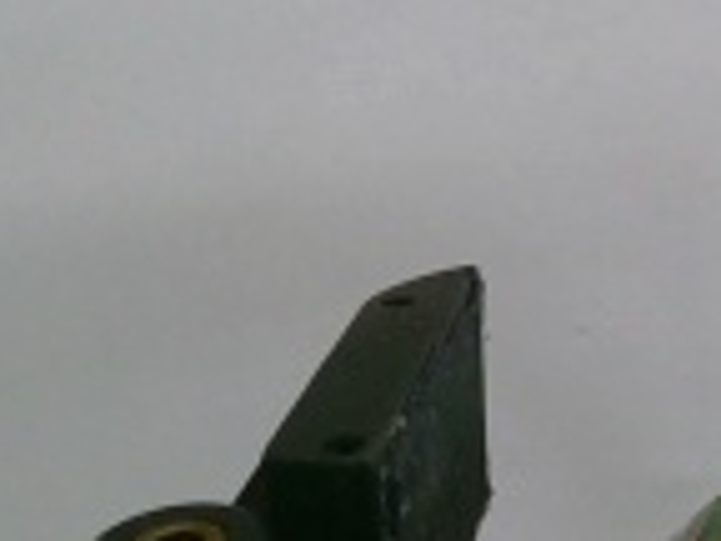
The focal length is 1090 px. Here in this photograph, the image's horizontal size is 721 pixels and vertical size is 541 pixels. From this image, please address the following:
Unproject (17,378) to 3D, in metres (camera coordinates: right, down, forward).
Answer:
(-0.066, 0.022, 0.239)

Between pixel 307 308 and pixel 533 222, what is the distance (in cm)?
6.6

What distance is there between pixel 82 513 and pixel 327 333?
6.4 cm

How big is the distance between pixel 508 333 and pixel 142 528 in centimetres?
19.6

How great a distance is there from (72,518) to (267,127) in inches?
4.14

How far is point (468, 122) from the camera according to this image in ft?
0.97

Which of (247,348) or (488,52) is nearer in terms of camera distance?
(247,348)

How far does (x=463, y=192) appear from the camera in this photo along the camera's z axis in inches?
11.20

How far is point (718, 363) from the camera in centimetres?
27.7

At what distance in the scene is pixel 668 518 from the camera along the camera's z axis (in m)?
0.25

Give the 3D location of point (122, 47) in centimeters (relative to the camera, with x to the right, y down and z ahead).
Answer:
(-5.4, -5.3, 28.3)

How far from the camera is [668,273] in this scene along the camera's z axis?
11.33 inches

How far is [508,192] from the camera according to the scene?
288 mm

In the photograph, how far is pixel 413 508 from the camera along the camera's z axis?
0.08 m

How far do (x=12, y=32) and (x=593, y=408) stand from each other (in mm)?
161

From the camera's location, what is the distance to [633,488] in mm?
254

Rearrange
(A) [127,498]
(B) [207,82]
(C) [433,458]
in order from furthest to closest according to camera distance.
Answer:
(B) [207,82] > (A) [127,498] > (C) [433,458]

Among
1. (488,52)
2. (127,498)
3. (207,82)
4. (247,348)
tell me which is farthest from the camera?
(488,52)

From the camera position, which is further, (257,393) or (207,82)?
(207,82)

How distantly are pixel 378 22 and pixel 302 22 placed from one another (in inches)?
0.81

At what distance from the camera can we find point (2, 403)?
235mm

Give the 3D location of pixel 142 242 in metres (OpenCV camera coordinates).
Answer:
(-0.046, -0.006, 0.259)
